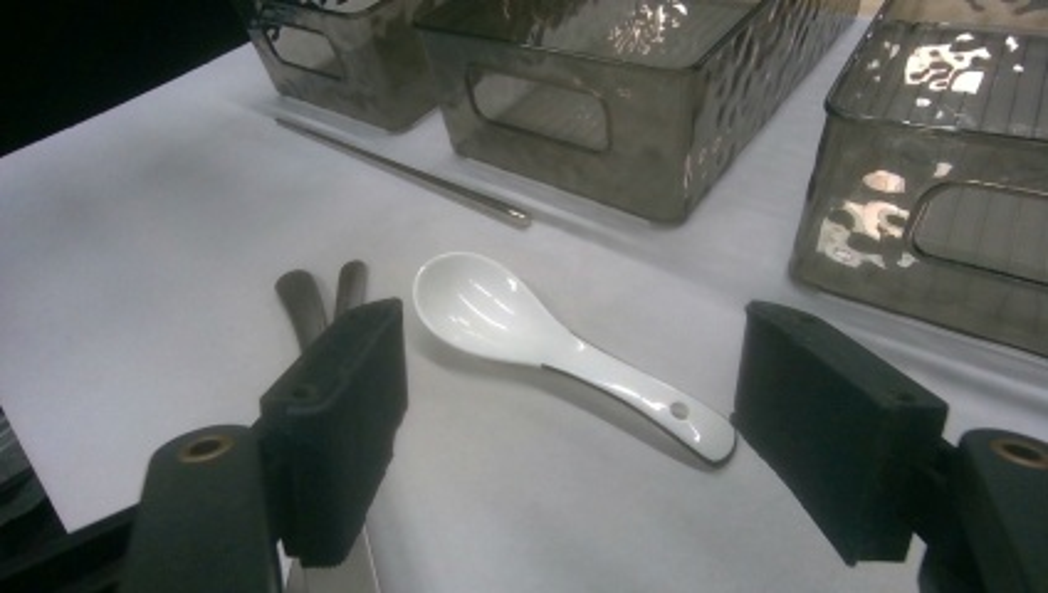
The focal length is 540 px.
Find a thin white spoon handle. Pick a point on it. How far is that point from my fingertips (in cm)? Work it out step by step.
Where the fingertips would meet: pixel (565, 328), depth ≈ 11.2 cm
Thin white spoon handle: pixel (676, 411), depth ≈ 18.6 cm
Ahead = object depth - fingertip depth = 18.6 - 11.2 = 7.4 cm
Right of the fingertips ≈ 4.4 cm
Down from the fingertips ≈ 3.3 cm
Straight-line distance = √(ahead² + right² + down²) = √(7.4² + 4.4² + 3.3²) = 9.2 cm
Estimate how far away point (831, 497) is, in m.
0.08
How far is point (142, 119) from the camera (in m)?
0.42
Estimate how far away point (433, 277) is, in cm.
22.3
